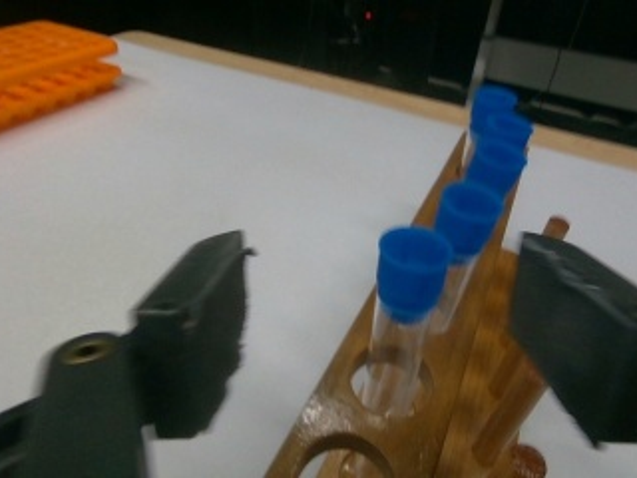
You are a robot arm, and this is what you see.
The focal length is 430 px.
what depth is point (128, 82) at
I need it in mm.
495
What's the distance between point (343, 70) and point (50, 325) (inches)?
73.3
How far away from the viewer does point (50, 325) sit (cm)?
23.4
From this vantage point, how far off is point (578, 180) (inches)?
14.1
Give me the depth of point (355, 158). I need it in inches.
14.8
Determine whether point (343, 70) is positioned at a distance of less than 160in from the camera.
yes
